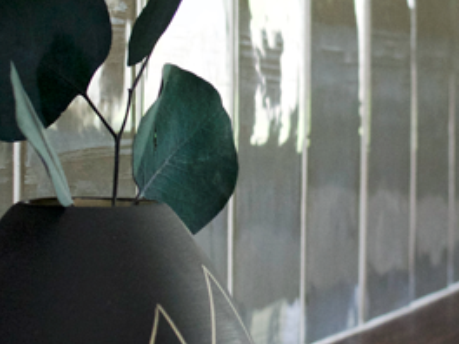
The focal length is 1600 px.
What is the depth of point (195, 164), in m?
0.597
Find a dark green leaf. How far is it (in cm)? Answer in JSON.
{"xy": [35, 47], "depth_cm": 56.6}
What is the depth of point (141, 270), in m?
0.532
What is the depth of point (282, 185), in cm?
84.6
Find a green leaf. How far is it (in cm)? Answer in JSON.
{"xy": [186, 150], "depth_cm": 59.5}
